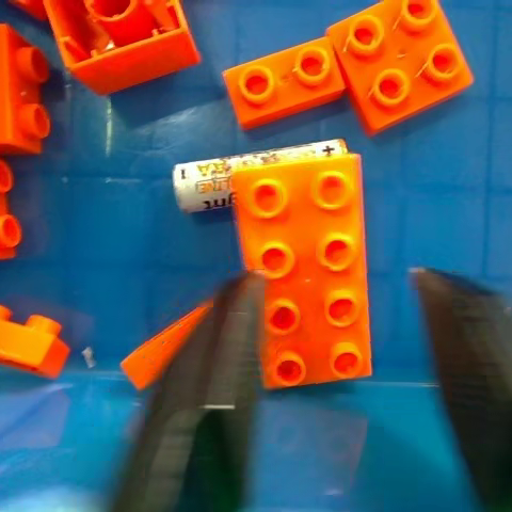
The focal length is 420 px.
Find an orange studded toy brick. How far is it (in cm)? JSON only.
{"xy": [287, 82], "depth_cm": 12.0}
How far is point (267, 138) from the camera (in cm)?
13.0
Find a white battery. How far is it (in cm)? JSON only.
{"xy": [202, 184], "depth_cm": 11.4}
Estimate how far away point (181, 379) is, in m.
0.068
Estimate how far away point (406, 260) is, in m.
0.134
